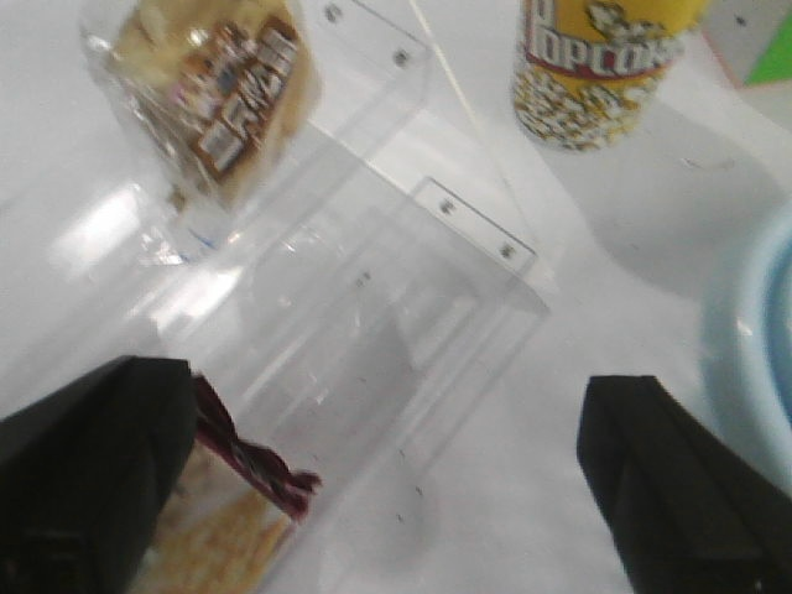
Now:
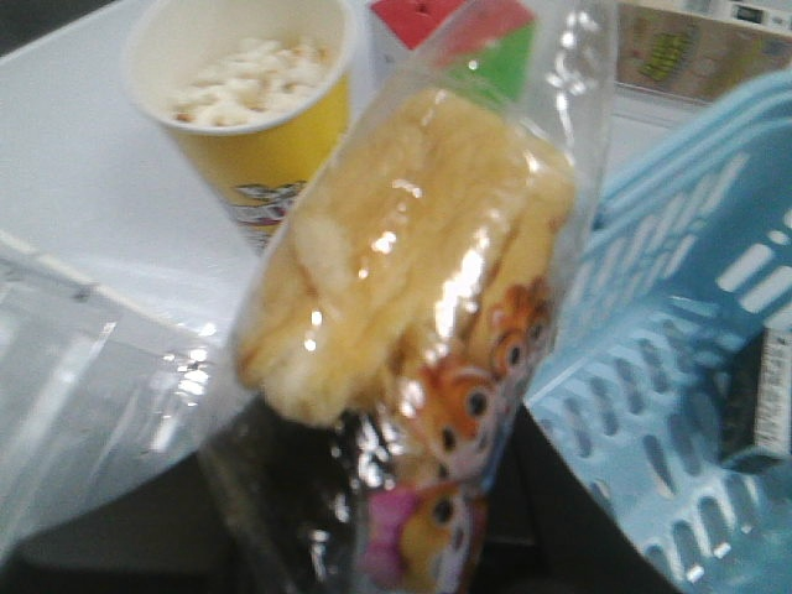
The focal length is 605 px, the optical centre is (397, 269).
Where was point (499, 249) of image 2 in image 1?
moved
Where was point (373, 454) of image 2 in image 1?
moved
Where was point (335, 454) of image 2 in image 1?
moved
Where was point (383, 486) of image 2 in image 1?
moved
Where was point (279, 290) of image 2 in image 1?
moved
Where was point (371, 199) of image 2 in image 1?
moved
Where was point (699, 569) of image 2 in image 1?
out of view
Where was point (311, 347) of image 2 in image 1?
moved
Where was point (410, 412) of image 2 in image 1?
moved
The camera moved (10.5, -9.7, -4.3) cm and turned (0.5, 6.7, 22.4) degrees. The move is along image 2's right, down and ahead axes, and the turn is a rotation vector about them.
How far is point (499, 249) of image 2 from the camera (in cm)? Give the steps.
In image 1: it moved, so can't triangulate
Estimated depth ≈ 8.9 cm
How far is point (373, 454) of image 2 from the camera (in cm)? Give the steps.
In image 1: it moved, so can't triangulate
Estimated depth ≈ 7.5 cm
